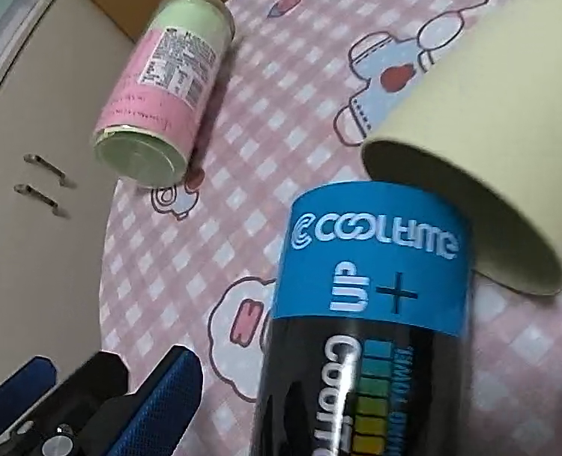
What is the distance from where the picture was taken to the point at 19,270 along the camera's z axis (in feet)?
2.366

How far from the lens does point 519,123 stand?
10.4cm

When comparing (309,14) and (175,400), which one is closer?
(175,400)

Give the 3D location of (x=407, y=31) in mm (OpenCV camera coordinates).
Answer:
(72, -119, 251)

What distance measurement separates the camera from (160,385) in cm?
10.2

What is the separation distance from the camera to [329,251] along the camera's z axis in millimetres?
131

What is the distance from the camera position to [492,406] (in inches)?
5.65

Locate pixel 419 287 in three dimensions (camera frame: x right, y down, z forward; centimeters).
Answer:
(3.8, 1.7, 12.3)

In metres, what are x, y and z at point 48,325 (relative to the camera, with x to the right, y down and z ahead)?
(-0.427, 0.170, 0.741)

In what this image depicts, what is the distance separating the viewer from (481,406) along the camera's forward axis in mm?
146

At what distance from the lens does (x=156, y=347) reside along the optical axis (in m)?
0.252

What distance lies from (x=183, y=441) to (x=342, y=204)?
156 mm

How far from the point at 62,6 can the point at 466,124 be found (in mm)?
1109

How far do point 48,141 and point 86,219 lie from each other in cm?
17.9

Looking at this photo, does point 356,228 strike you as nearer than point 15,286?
Yes

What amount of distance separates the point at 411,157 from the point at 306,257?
0.170 feet

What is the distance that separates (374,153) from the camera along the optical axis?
145 mm

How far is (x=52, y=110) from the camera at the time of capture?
2.837 ft

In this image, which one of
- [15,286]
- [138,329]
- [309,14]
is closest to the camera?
[138,329]

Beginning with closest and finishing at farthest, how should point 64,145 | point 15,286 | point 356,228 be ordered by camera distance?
point 356,228
point 15,286
point 64,145

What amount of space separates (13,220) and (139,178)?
0.585m

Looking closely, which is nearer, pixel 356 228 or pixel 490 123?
pixel 490 123

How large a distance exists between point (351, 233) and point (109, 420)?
82 mm
